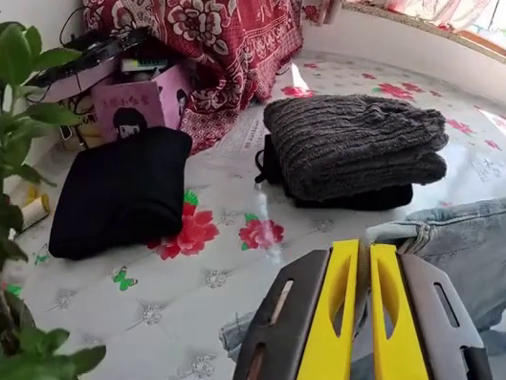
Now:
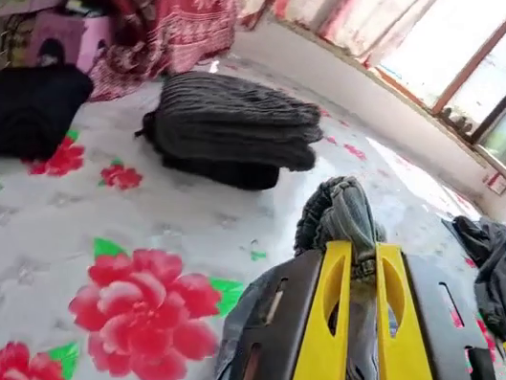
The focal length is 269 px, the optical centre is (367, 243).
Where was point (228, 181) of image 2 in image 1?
[364, 206]
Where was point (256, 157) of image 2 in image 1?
[390, 181]
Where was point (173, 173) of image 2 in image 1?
[310, 214]
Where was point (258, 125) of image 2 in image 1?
[391, 154]
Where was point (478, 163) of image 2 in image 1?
out of view
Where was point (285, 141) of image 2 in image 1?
[417, 160]
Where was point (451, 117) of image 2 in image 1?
out of view
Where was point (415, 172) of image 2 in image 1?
out of view
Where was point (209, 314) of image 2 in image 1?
hidden
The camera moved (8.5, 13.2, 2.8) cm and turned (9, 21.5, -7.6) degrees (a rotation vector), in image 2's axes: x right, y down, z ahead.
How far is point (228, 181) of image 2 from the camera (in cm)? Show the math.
Match in image 1: (364, 206)
Lens distortion: too large to triangulate
Depth: about 54.1 cm
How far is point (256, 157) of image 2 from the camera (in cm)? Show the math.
Match in image 1: (390, 181)
Lens distortion: too large to triangulate
Depth: about 51.9 cm
